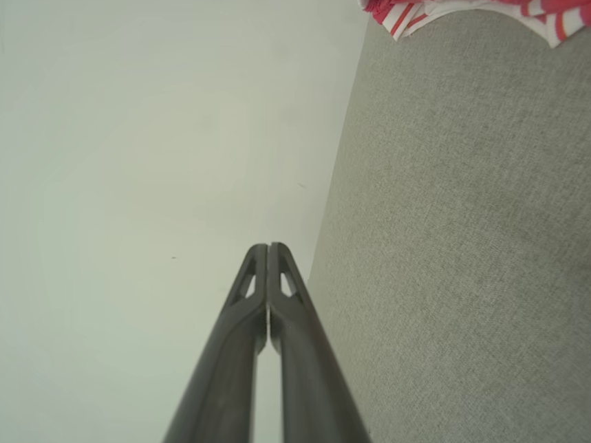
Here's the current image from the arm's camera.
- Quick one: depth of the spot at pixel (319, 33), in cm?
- ~52.1 cm
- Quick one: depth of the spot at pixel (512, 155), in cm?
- ~17.1 cm
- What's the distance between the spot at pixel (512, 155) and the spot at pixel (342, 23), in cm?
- ~44.3 cm
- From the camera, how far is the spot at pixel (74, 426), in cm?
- ~89.4 cm
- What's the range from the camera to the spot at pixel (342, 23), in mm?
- ~518 mm
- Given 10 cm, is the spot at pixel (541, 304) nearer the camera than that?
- No
